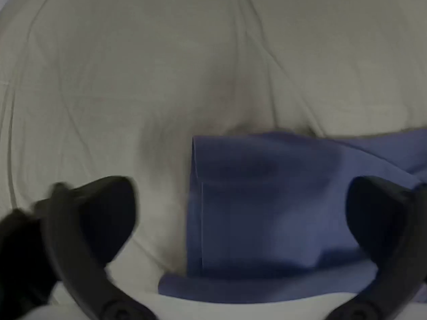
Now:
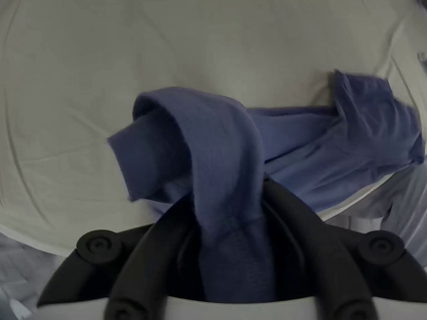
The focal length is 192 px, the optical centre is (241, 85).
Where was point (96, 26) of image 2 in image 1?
[185, 44]
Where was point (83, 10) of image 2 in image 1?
[159, 7]
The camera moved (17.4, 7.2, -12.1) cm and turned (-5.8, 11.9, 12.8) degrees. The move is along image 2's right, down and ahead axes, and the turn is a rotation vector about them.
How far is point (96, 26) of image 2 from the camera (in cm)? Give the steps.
Match in image 1: (185, 44)
Lens distortion: too large to triangulate
Depth by eye ≈ 29.0 cm
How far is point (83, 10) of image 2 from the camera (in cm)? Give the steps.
Match in image 1: (159, 7)
Lens distortion: too large to triangulate
Depth by eye ≈ 30.1 cm
